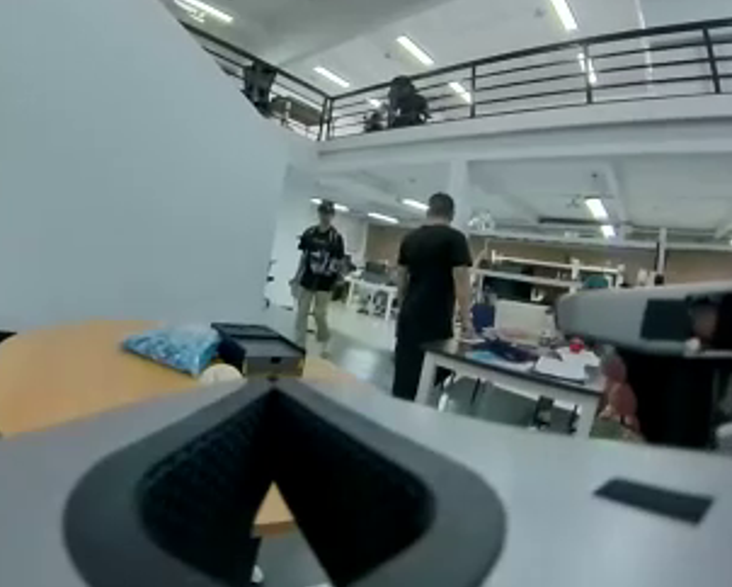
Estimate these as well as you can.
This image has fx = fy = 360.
The point at [64, 318] is at a depth of 1.9 m.
The direct distance between the point at [299, 180] and the point at [505, 175] works out to 2.9 m.
The point at [168, 27] has a depth from the camera of 1.8 m.
Of the point at [449, 144] and the point at [376, 219], the one with the larger depth is the point at [376, 219].
The point at [299, 180] is at a depth of 5.2 m.
